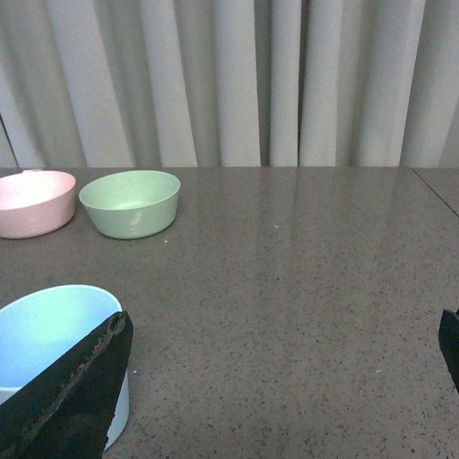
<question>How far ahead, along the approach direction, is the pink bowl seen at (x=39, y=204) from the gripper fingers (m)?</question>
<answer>0.309 metres from the fingertips.</answer>
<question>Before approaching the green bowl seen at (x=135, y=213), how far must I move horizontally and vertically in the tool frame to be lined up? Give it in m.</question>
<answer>To line the gripper up with the green bowl seen at (x=135, y=213) in its own frame, it should move 0.127 metres to the left and 0.120 metres down.</answer>
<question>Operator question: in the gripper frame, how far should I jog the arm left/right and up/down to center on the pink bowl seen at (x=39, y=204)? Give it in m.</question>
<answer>The in-plane displacement from the gripper axis to the pink bowl seen at (x=39, y=204) amounts to 0.239 metres to the left and 0.116 metres down.</answer>
